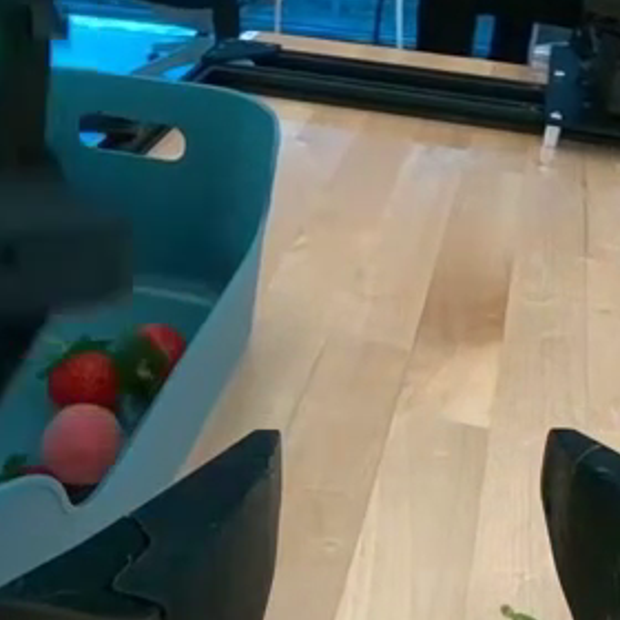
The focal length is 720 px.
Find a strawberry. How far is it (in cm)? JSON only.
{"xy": [83, 375], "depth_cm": 32.1}
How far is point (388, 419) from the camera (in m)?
0.35
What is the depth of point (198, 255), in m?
0.40
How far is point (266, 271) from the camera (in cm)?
44.2
